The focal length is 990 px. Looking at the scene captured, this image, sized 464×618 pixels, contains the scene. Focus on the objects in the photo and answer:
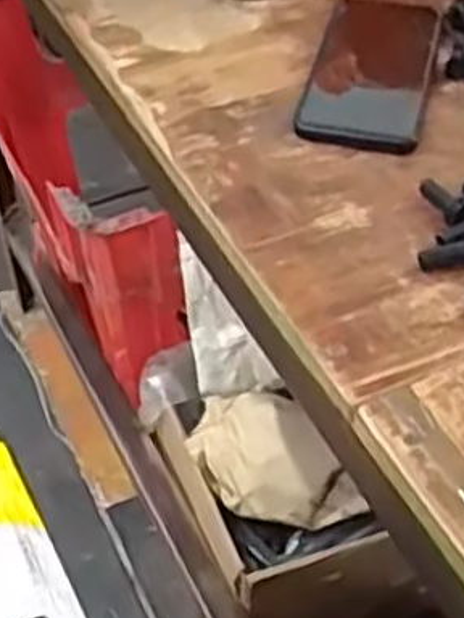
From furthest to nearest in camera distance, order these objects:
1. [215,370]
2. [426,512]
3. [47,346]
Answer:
[47,346]
[215,370]
[426,512]

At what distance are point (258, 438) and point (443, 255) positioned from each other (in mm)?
515

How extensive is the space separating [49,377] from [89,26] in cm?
82.3

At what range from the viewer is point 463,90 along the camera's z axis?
2.021ft

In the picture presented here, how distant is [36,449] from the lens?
4.281 feet

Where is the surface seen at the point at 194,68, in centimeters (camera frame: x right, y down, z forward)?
(-2.4, -15.4, 63.0)

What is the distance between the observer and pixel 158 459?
1140 millimetres

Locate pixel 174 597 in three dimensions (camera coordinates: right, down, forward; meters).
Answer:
(-0.067, 0.339, 1.160)

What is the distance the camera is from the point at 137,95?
2.009 ft

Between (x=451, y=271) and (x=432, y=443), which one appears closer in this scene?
(x=432, y=443)

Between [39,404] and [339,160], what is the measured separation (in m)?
0.849

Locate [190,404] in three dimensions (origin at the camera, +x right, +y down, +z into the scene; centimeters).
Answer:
(-4.5, 10.5, 108.8)

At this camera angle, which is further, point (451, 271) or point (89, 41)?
point (89, 41)

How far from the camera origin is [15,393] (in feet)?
4.422

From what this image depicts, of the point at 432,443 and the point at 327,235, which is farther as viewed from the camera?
the point at 327,235

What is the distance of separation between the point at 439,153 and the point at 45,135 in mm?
830

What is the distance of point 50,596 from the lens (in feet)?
3.862

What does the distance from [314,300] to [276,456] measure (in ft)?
1.670

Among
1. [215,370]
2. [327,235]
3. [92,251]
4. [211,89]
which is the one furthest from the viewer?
[92,251]

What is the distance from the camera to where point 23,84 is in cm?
122.1

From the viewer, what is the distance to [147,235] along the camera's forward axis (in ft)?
3.131

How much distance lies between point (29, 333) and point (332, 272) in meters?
1.023

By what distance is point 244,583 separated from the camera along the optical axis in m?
0.976
